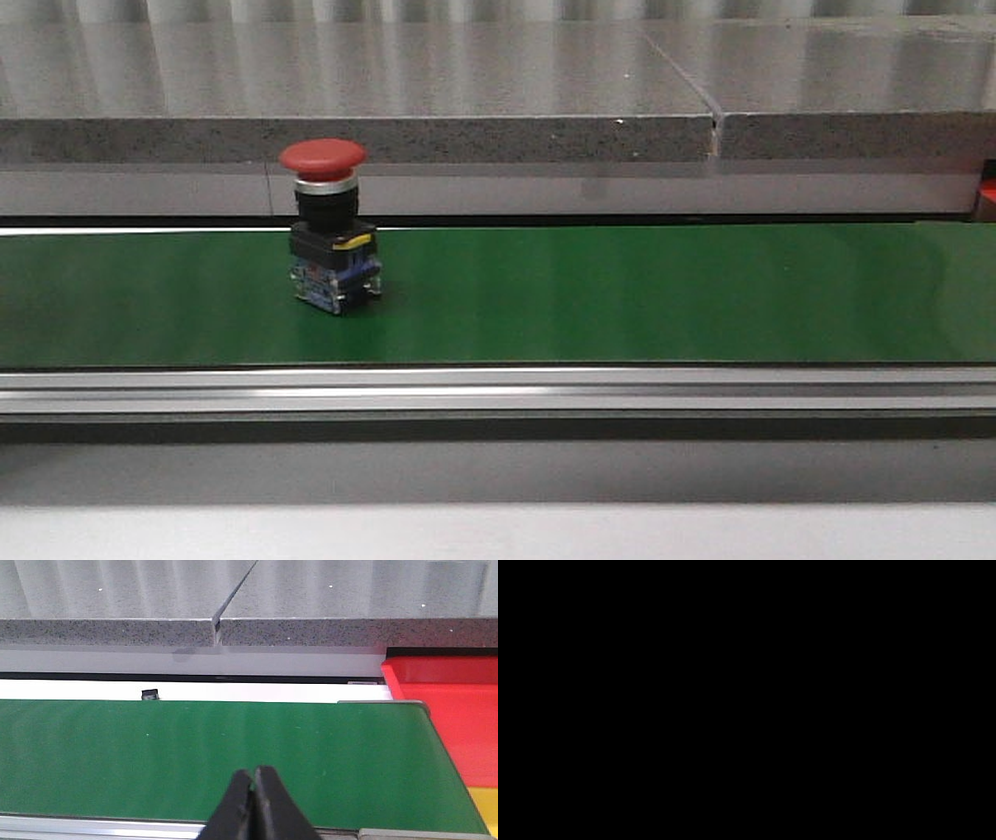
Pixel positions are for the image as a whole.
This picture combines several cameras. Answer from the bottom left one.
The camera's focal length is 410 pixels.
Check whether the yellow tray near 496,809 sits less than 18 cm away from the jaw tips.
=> no
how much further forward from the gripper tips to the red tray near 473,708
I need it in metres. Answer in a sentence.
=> Depth-wise, along the approach, the red tray near 473,708 lies in front of the fingers by 0.349 m.
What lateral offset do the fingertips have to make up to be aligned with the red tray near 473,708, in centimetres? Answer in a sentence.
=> The off-center distance of the red tray near 473,708 from the gripper centerline is 25.6 cm right.
